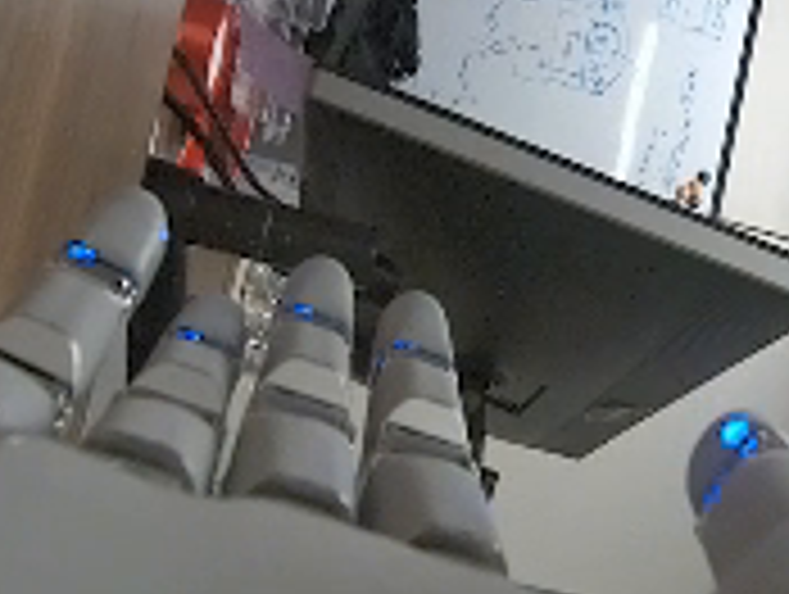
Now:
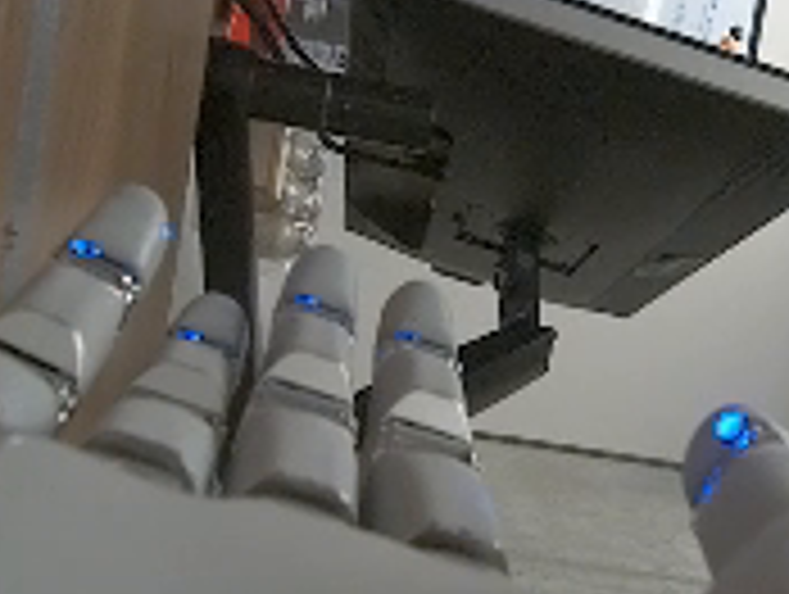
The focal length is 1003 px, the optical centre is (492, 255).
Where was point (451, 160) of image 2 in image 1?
[399, 293]
